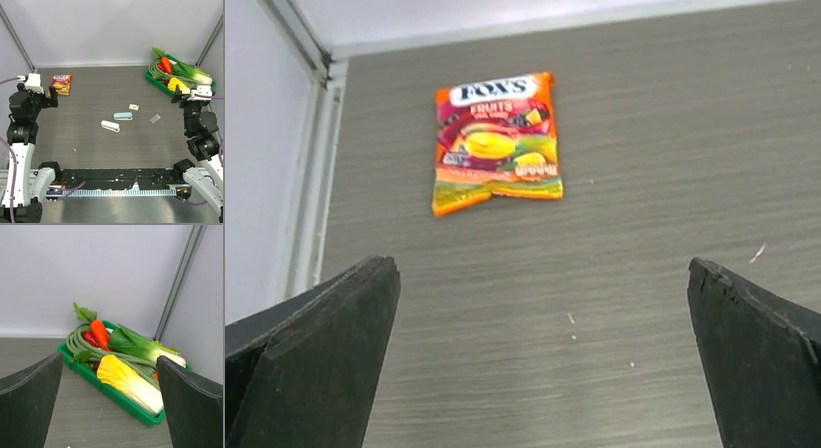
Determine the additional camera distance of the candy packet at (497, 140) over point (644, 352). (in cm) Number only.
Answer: 8.9
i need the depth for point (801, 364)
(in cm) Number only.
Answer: 8.2
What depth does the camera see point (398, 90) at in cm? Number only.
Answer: 60.3
